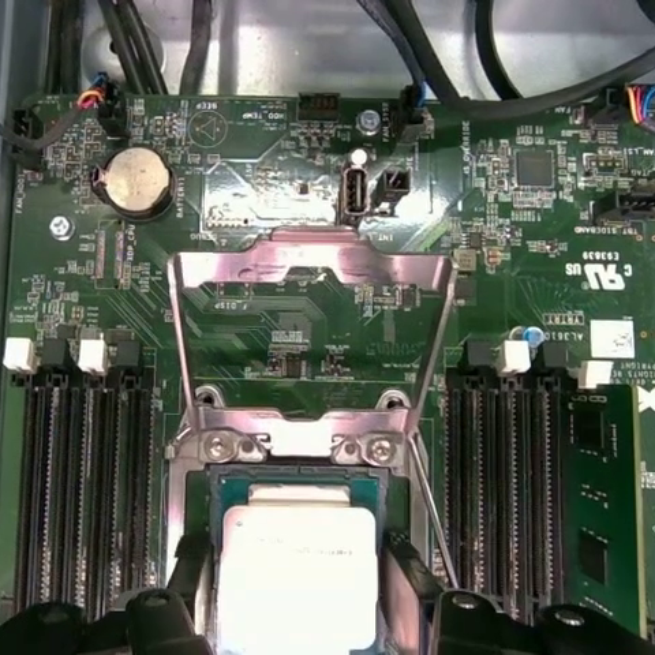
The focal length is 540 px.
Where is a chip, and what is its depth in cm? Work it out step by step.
Location: (535, 171)
Endpoints: (516, 169), (553, 169)
Size in pixels = 553 - 516 = 37 px
True size ~ 1.1 cm
Depth = focal length * true size / size in pixels = 540 * 1.1 / 37 = 16.1 cm
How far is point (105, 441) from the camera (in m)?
0.159
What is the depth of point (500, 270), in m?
0.165
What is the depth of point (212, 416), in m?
0.157
